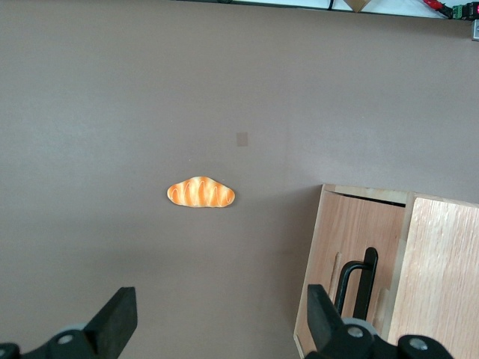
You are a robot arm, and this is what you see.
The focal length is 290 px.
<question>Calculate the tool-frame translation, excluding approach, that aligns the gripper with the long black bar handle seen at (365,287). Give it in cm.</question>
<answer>Right: 16.5 cm; down: 10.6 cm.</answer>
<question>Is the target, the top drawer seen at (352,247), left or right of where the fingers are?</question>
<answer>Right.</answer>
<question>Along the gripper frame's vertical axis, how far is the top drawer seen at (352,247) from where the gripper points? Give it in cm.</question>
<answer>Down: 8.3 cm.</answer>
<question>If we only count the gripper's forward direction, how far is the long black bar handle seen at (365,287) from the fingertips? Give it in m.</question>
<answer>0.176 m.</answer>
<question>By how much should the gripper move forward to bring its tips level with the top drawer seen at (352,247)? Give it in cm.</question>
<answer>24.7 cm.</answer>
